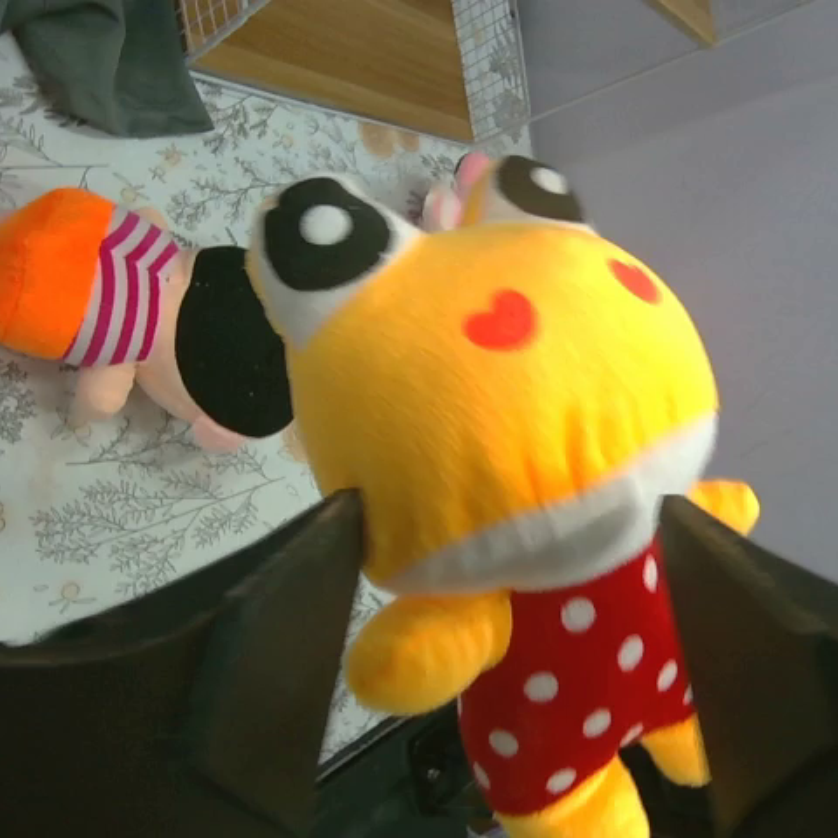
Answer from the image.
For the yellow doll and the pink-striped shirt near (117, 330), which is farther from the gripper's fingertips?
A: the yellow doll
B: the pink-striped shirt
B

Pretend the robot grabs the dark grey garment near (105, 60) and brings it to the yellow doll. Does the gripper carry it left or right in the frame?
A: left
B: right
B

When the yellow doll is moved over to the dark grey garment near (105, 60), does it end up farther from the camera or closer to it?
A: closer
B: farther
B

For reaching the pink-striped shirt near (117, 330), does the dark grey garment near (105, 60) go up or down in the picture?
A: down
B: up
A

